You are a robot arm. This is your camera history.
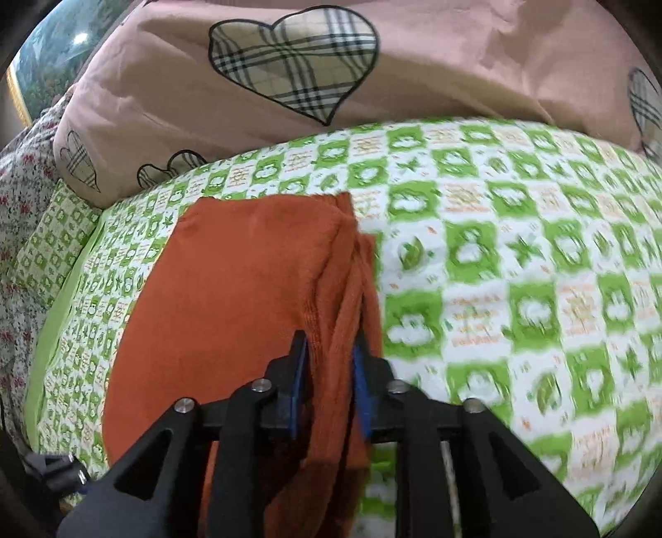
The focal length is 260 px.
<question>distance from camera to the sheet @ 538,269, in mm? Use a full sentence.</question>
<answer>The estimated depth of the sheet @ 538,269 from the camera is 117mm.</answer>
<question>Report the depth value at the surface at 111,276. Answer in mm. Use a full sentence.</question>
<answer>In camera coordinates, the surface at 111,276 has a depth of 289mm.</answer>
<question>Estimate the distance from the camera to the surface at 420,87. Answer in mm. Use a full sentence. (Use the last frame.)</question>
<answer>The distance between the lens and the surface at 420,87 is 201mm.</answer>
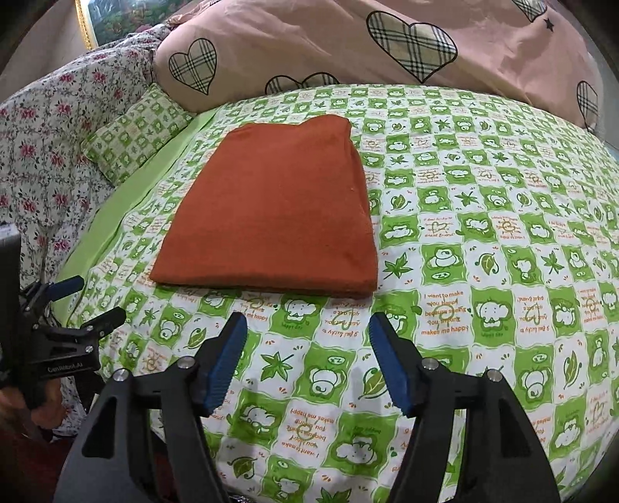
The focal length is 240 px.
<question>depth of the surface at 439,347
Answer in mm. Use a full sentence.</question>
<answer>From where the picture was taken, the surface at 439,347 is about 127mm away.</answer>
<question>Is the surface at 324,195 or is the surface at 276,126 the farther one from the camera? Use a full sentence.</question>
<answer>Of the pair the surface at 324,195 and the surface at 276,126, the one farther out is the surface at 276,126.</answer>
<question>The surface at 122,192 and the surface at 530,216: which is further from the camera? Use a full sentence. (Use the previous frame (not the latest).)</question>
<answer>Ranking the surface at 122,192 and the surface at 530,216 by depth, the farther comes out as the surface at 122,192.</answer>
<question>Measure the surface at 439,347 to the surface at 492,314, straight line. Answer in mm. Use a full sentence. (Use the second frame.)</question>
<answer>Measured in 3D, the distance from the surface at 439,347 to the surface at 492,314 is 45mm.</answer>
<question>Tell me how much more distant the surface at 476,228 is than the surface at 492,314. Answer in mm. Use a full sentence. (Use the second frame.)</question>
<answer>The distance from the camera to the surface at 476,228 exceeds that to the surface at 492,314 by 52mm.</answer>
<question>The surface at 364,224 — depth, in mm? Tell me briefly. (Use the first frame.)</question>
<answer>From the lens, the surface at 364,224 is about 174mm away.</answer>
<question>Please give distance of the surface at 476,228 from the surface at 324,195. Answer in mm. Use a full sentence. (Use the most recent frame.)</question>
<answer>The segment joining the surface at 476,228 and the surface at 324,195 has a length of 148mm.</answer>
